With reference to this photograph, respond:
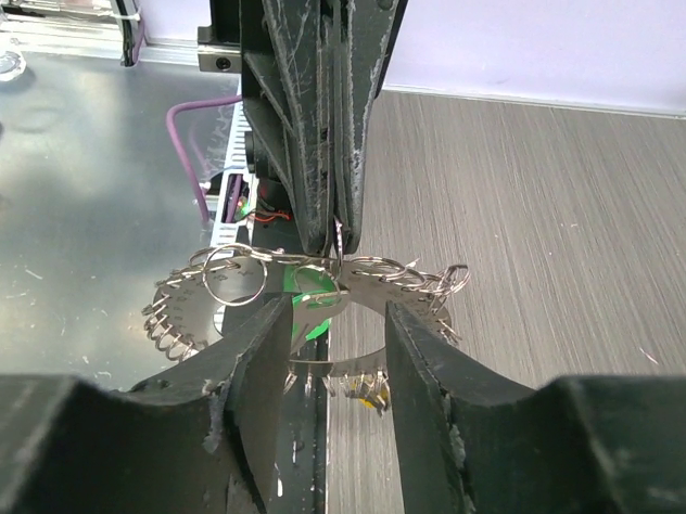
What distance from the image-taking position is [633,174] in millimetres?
655

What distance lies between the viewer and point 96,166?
0.534 meters

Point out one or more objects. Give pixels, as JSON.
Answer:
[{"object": "keyring", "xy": [186, 307]}]

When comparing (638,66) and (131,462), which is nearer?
(131,462)

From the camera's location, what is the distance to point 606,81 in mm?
761

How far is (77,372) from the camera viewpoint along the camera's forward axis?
40.6 cm

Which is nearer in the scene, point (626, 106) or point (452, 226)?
point (452, 226)

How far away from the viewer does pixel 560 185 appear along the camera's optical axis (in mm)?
619

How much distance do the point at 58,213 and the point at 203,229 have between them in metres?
0.168

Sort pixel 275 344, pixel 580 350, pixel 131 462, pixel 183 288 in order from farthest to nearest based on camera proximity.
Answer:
pixel 580 350
pixel 183 288
pixel 275 344
pixel 131 462

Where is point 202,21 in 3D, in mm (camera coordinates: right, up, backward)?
(-215, 362, -647)

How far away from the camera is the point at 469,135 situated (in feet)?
2.136

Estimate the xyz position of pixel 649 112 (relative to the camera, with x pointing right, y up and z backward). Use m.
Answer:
(0.542, 0.256, -0.741)

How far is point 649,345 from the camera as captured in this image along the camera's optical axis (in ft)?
1.629

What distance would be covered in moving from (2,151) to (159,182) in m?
0.198

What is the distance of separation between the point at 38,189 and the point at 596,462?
24.31 inches

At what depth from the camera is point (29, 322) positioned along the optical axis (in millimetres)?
424

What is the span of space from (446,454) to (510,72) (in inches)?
32.03
